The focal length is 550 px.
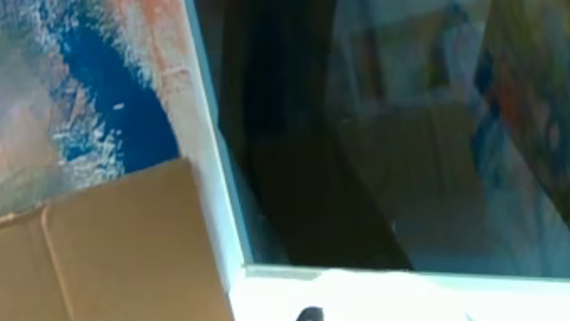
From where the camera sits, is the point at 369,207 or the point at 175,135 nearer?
the point at 369,207

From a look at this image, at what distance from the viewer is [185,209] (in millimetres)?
812

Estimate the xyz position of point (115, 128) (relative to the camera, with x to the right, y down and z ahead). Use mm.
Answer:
(-221, -43, 749)

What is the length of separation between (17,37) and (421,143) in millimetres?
489

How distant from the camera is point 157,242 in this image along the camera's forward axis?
2.543 ft

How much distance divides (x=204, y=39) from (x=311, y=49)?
218mm

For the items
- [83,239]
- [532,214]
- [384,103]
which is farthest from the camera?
[83,239]

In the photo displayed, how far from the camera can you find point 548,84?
0.501m

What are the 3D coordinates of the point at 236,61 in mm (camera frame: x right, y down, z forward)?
(-69, -145, 804)

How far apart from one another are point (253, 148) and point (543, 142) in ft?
1.409

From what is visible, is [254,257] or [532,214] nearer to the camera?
[532,214]

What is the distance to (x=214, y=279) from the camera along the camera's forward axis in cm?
83.5

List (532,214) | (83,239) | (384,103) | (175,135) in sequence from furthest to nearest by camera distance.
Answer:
(175,135) → (83,239) → (384,103) → (532,214)

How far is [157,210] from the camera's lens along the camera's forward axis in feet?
2.556

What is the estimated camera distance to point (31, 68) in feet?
2.233

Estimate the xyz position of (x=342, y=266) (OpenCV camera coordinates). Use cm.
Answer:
(7.9, 14.4, 74.5)

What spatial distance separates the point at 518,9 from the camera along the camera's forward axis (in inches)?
19.87

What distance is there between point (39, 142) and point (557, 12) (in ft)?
1.938

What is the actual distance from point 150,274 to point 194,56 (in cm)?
32.7

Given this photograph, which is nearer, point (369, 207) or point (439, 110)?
point (439, 110)

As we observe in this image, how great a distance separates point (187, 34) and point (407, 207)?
43.3 cm

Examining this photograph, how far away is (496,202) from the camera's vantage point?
0.566 metres

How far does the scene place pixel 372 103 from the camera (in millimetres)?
651
